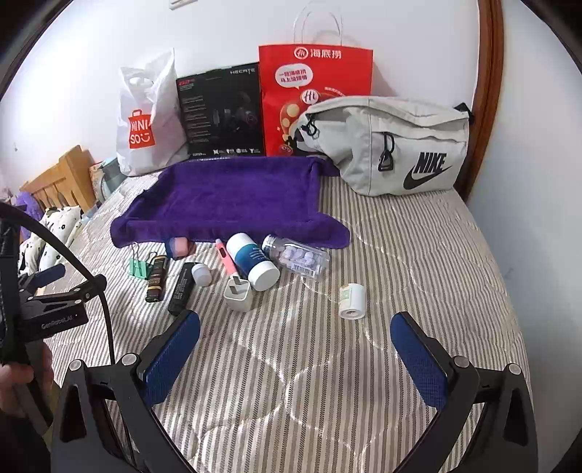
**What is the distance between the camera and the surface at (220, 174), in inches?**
17.5in.

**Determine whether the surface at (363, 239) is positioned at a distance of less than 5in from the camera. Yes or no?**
No.

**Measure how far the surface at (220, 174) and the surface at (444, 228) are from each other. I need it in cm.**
45.7cm.

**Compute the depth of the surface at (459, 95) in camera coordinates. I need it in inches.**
15.2in.

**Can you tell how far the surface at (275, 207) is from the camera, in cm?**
36.7cm.

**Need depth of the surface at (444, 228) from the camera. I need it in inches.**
13.3in.

